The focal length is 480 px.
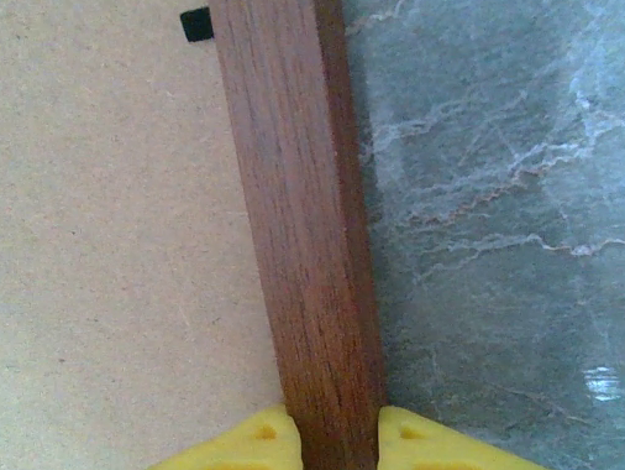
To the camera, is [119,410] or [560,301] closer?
[560,301]

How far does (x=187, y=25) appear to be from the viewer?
8.2cm

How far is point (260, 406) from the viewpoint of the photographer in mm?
104

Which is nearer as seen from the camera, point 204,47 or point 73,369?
point 204,47

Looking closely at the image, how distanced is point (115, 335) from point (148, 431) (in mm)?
25

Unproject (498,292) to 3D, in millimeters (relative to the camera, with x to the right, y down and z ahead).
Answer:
(33, 10, 83)

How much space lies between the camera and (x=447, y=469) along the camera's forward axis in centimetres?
6.9

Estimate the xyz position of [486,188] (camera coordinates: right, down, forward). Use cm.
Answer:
(2.9, -0.8, 7.8)

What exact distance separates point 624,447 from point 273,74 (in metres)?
0.090

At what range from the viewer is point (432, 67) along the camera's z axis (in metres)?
0.075

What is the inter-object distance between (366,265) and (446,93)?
0.031 metres

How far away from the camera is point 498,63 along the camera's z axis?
2.83 inches

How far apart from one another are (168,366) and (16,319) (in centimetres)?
3.9

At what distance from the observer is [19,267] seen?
110 millimetres

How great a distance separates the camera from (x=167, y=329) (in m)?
0.104

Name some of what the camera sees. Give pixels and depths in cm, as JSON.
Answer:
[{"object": "brown board", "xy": [82, 204], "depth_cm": 10.0}]

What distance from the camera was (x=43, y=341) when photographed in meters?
0.115
